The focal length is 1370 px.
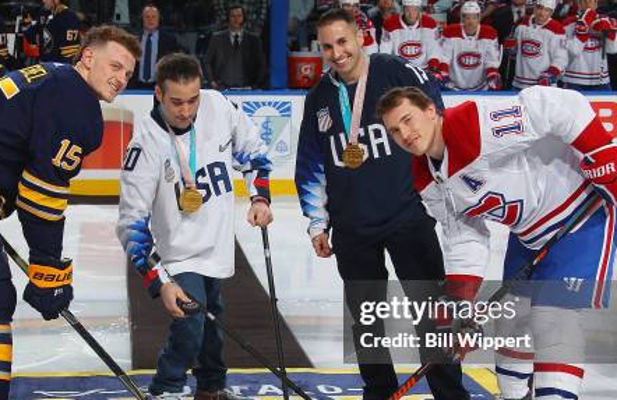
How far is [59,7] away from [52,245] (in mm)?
8584

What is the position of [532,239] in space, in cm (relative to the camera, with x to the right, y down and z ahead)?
(77, 14, 474)

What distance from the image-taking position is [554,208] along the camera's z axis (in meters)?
4.63

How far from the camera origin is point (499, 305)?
15.9 ft

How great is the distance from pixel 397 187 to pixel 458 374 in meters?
0.74

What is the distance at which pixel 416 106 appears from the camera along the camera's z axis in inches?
174

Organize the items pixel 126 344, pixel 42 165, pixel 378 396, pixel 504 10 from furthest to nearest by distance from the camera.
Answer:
pixel 504 10, pixel 126 344, pixel 378 396, pixel 42 165

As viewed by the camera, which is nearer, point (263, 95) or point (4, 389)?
point (4, 389)

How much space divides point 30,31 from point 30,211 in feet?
28.6

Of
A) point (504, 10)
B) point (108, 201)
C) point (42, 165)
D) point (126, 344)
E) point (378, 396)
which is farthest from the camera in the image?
point (504, 10)

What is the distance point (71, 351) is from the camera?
632 cm

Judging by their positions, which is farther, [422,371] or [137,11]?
[137,11]

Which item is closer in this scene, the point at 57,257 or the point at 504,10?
the point at 57,257

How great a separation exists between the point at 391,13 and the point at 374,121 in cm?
843

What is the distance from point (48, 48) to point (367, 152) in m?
8.08

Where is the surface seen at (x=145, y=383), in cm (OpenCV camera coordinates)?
(-68, 77, 570)

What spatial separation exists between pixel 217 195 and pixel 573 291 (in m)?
1.44

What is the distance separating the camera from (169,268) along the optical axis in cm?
519

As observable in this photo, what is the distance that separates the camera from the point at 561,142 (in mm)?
4639

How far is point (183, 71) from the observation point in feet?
16.2

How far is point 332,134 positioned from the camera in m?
5.25

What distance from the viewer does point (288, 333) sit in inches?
264

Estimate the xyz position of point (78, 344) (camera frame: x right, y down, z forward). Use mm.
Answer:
(-1091, 690, 6452)
